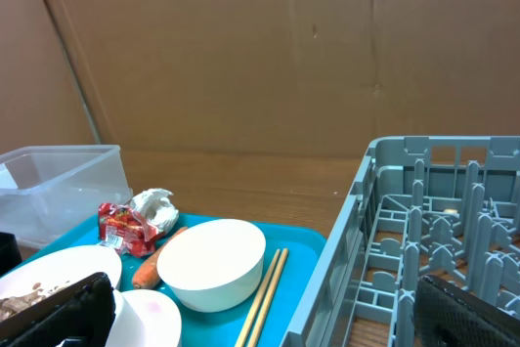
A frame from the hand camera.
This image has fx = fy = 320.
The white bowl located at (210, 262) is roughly 111 mm across.
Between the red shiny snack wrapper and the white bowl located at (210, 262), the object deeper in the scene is the red shiny snack wrapper.
